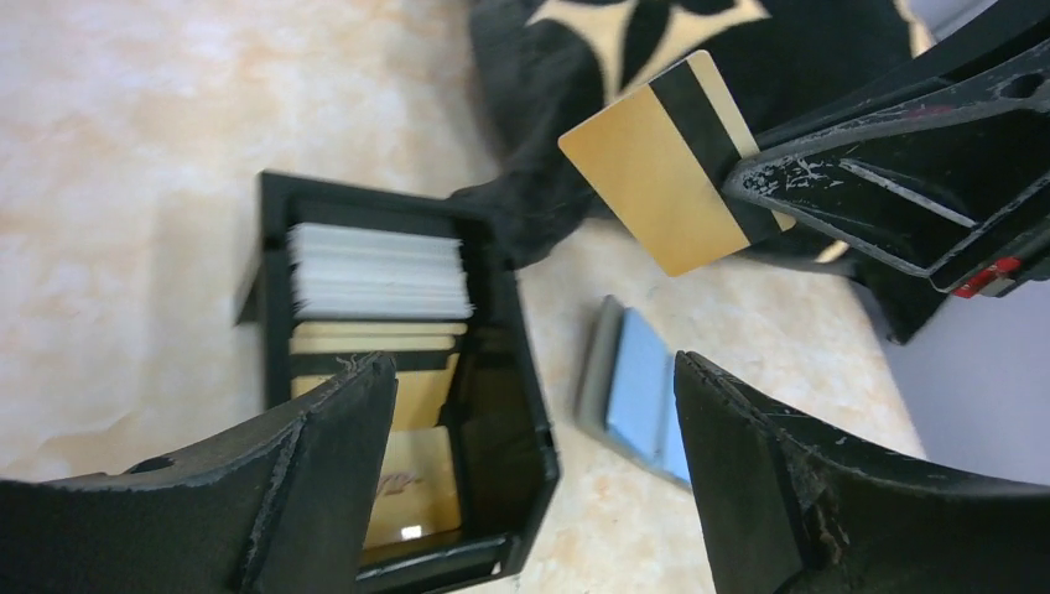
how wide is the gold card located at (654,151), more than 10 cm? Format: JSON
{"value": false}
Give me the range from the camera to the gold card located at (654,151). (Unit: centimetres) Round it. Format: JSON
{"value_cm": 18}
